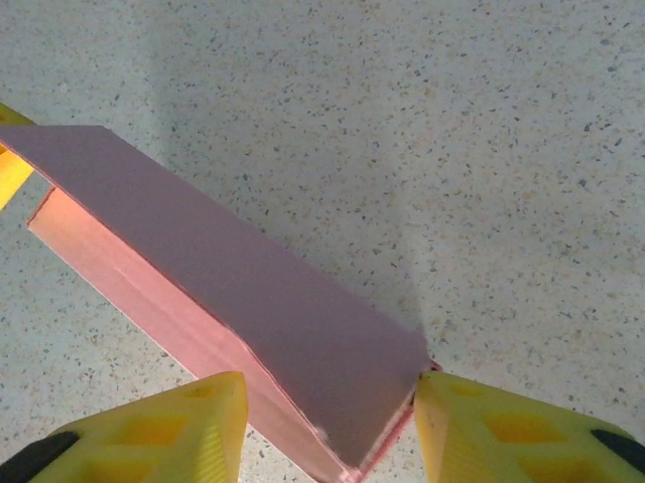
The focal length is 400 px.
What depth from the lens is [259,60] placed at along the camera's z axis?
0.272 m

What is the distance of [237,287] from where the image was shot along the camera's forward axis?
4.01 inches

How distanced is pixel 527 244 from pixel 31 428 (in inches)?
12.39

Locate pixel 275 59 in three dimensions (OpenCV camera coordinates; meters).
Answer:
(-0.033, -0.127, 0.269)

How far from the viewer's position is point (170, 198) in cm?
12.9

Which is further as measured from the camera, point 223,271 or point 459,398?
point 223,271

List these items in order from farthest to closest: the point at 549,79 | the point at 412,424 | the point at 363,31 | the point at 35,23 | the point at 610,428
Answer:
the point at 35,23 → the point at 363,31 → the point at 549,79 → the point at 412,424 → the point at 610,428

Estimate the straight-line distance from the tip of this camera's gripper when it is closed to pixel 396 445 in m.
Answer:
0.123

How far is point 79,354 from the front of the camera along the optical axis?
25.1cm

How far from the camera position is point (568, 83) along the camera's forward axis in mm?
214

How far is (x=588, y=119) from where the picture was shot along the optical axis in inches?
8.16

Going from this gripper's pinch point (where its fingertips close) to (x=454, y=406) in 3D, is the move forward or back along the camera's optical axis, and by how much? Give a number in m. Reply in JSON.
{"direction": "back", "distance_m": 0.022}

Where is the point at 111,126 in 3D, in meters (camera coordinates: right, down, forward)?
(-0.159, -0.089, 0.293)

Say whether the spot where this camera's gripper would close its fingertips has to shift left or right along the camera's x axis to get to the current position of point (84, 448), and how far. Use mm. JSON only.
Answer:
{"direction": "left", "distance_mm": 38}

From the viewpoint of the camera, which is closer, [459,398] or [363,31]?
[459,398]

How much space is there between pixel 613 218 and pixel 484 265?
6.5cm

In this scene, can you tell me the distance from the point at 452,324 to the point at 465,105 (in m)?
0.125

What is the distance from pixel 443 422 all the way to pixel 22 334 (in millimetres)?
301

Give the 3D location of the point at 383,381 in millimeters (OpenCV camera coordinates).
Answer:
(14, 31, 91)

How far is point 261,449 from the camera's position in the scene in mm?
209

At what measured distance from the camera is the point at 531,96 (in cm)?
21.8

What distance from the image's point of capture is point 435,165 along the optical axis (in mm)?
222

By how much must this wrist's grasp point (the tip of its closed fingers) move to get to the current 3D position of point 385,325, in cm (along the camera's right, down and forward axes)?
(1.5, -1.4, 1.0)

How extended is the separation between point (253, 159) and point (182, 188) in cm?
12.5

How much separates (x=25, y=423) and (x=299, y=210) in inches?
8.72

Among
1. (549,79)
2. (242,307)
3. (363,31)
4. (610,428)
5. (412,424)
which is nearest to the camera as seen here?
(610,428)

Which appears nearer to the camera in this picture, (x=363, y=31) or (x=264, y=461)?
(x=264, y=461)
